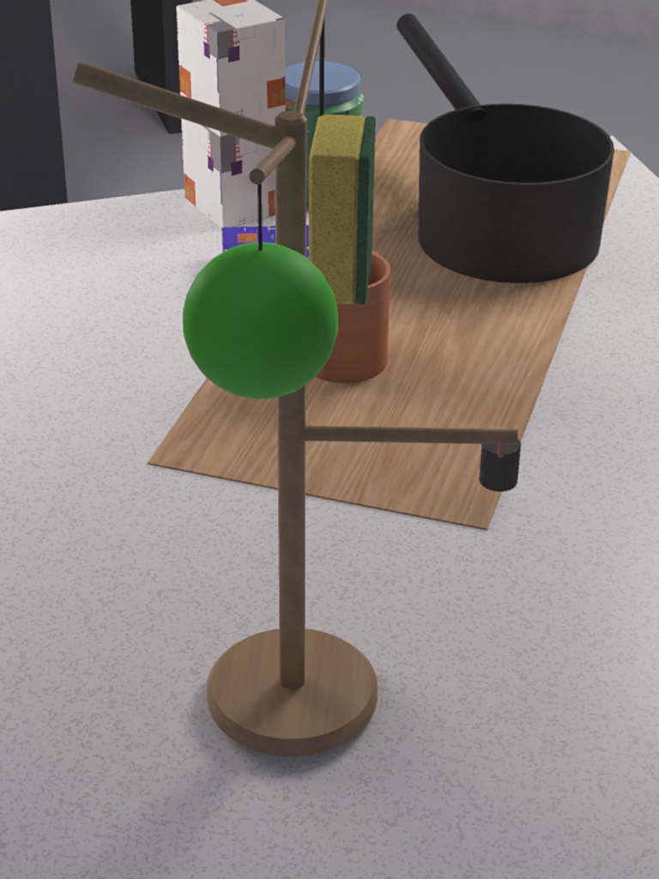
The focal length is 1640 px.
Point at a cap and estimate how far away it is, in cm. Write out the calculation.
Location: (499, 468)
Edges: (481, 463), (518, 466)
Apparent size = sqrt((518 - 481)^2 + (466 - 463)^2) = 37 px
Real size ≈ 2.0 cm
Distance from the camera = focal length * real size / apparent size = 1640 * 2.0 / 37 = 88.6 cm
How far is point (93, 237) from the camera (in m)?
1.482
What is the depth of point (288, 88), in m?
1.478
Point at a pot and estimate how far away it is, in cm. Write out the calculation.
Location: (501, 212)
Edges: (419, 153), (607, 134)
Apparent size = sqrt((607 - 419)^2 + (153 - 134)^2) = 189 px
Real size ≈ 17.3 cm
Distance from the camera = focal length * real size / apparent size = 1640 * 17.3 / 189 = 150.1 cm
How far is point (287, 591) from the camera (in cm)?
93.4
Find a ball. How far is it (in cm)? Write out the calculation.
Location: (260, 321)
Edges: (183, 321), (337, 321)
Apparent size = 337 - 183 = 154 px
Real size ≈ 6.5 cm
Distance from the camera = focal length * real size / apparent size = 1640 * 6.5 / 154 = 69.2 cm
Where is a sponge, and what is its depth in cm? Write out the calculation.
Location: (342, 203)
Edges: (337, 302), (343, 115)
Apparent size = sqrt((343 - 337)^2 + (302 - 115)^2) = 187 px
Real size ≈ 10.9 cm
Distance from the camera = focal length * real size / apparent size = 1640 * 10.9 / 187 = 95.6 cm
